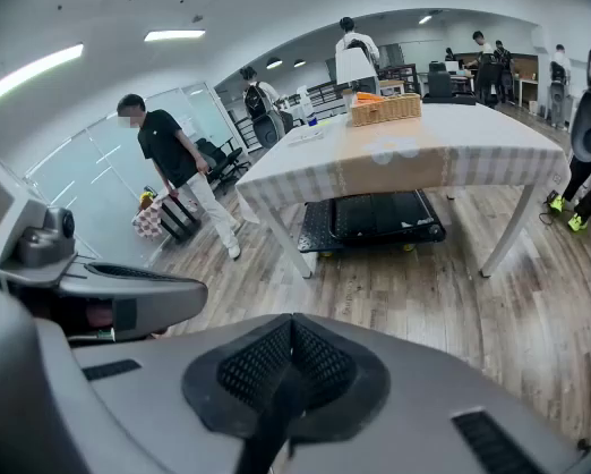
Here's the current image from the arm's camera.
Prompt: How far does the camera sit from point [316, 310], in meters?
Response: Close to 0.96 m.

Prompt: Farther one, point [331, 99] or the wicker basket at [385, 111]?
Response: Point [331, 99] is the more distant one.

Prompt: which one closer to camera, point [183, 103] or point [439, 200]?
Response: Point [439, 200], I think.

Prompt: Would you say point [174, 280] or point [223, 121] is farther from the camera?
Response: The farther one is point [223, 121].

